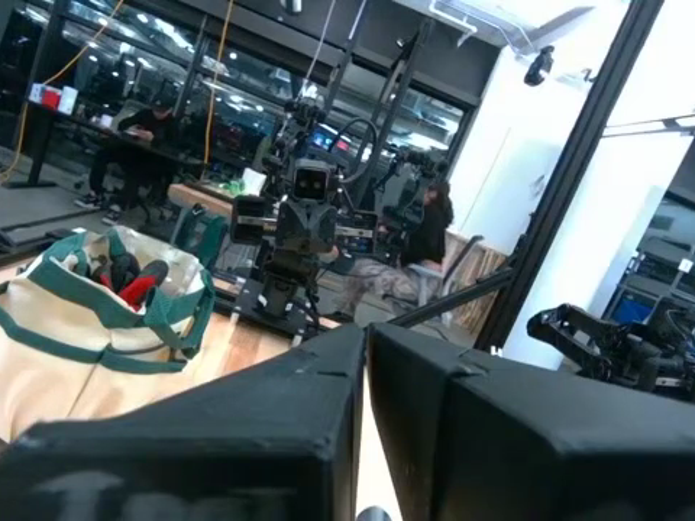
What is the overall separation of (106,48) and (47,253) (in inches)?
188.08

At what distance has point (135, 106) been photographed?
428.4cm

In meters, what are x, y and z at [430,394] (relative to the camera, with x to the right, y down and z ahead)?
(0.012, 0.020, 0.072)

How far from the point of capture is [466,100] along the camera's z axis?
4.85 meters

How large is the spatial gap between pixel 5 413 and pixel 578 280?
483.1cm

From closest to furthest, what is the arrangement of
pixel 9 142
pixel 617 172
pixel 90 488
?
pixel 90 488
pixel 9 142
pixel 617 172

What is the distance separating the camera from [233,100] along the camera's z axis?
4.48m

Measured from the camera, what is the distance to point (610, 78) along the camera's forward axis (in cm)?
74.6

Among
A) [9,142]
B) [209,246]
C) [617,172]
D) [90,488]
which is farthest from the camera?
[617,172]

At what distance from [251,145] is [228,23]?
115.3 centimetres

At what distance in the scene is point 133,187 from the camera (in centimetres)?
431.8

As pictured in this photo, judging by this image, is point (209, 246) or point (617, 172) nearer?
point (209, 246)

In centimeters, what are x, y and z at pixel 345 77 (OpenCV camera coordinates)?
(-3.1, -183.4, 471.0)

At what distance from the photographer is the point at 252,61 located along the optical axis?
448.7 centimetres

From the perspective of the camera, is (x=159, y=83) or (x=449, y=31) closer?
(x=159, y=83)

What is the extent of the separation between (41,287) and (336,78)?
4755mm

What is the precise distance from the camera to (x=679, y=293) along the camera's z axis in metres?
4.66

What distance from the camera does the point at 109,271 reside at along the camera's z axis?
0.42 metres

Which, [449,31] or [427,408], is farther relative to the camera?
[449,31]

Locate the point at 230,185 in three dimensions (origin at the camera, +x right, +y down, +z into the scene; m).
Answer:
(-0.636, -0.405, 2.520)

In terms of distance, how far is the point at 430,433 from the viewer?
0.235 feet

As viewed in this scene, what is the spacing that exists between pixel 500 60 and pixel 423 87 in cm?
77.4

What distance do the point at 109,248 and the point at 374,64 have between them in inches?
186.53
